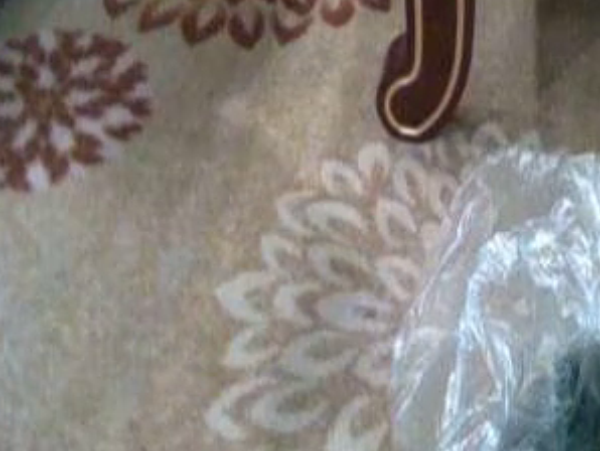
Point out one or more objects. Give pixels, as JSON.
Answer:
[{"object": "bag", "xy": [544, 284]}]

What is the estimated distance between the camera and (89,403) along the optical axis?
1.827ft

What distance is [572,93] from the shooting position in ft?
2.408

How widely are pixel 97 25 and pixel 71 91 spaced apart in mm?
103

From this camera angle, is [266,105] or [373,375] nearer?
[373,375]

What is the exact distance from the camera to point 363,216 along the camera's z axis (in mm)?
650

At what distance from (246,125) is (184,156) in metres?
0.071

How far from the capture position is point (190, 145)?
0.727 metres

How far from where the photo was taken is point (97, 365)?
57.8cm

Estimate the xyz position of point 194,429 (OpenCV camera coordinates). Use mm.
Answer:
(-80, 120, 533)

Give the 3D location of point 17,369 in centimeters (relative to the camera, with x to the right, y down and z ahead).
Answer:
(-22.6, 8.9, 58.3)

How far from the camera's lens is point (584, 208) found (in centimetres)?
19.8

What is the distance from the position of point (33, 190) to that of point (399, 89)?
1.219ft

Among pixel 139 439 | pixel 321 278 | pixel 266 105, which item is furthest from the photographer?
pixel 266 105

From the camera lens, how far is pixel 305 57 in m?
0.805

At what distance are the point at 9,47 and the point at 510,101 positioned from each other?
0.590 m

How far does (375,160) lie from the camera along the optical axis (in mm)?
695

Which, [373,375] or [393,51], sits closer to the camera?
[373,375]
